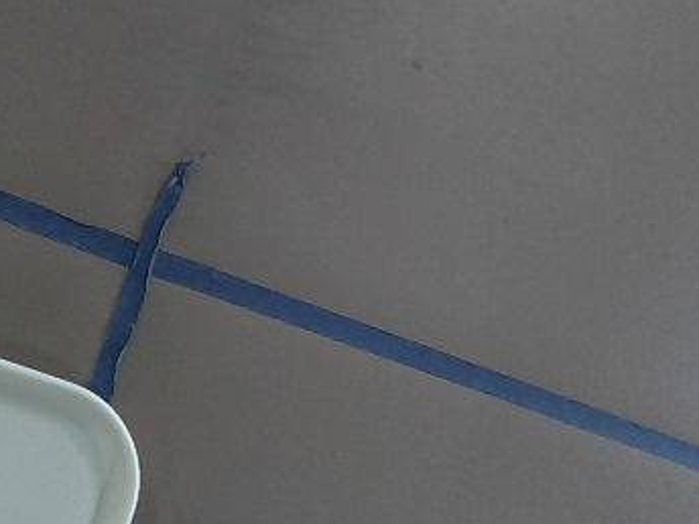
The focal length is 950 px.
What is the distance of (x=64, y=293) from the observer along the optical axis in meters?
0.318

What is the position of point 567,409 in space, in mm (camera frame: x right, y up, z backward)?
(89, -61, -397)

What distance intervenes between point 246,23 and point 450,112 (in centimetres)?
8.9

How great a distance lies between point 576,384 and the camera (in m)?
0.399

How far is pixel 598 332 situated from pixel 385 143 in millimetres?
122

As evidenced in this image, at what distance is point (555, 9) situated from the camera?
1.357ft

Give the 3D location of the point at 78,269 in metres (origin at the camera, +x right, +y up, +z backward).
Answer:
(-0.094, -0.002, -0.321)

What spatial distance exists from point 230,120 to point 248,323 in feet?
0.248

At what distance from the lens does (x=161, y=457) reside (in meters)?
0.326

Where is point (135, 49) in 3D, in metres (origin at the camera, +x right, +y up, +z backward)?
(-0.077, 0.076, -0.338)

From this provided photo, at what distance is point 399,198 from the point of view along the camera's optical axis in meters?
0.375

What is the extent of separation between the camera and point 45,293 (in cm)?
31.6

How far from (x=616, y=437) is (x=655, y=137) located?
0.131 m

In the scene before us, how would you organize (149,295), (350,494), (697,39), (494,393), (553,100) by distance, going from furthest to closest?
(697,39), (553,100), (494,393), (350,494), (149,295)

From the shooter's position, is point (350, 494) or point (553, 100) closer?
point (350, 494)

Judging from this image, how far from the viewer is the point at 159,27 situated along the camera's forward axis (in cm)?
34.3

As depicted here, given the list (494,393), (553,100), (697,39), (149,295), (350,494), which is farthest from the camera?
(697,39)

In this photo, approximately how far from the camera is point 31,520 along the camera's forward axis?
302 mm

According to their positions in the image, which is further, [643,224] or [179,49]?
[643,224]

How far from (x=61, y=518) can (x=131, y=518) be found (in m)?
0.023

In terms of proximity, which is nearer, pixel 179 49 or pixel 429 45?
pixel 179 49

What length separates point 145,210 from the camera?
1.093ft

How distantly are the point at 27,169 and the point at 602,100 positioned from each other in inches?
9.53
